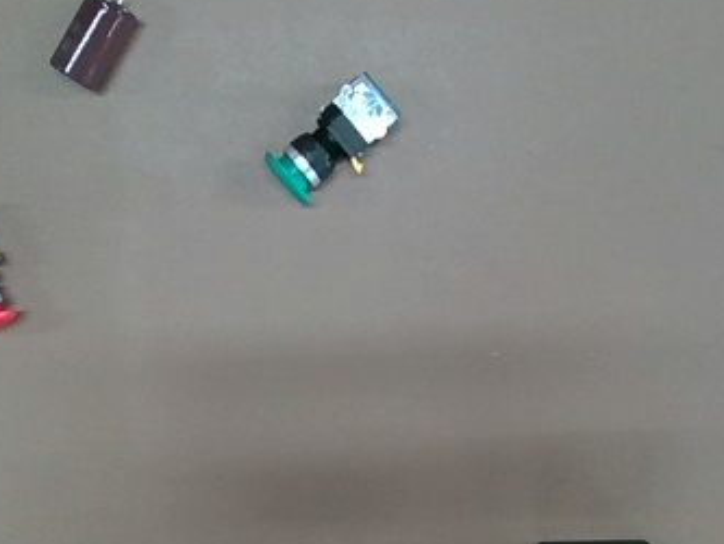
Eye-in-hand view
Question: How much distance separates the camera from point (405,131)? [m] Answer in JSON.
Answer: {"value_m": 0.527}

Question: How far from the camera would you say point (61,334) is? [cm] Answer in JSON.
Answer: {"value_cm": 53.1}

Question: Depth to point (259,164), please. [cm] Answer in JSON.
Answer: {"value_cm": 52.6}

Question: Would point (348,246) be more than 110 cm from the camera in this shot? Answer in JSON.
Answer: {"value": false}

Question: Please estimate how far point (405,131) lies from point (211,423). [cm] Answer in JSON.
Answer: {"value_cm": 22.2}

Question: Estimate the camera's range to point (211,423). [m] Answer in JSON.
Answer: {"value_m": 0.540}

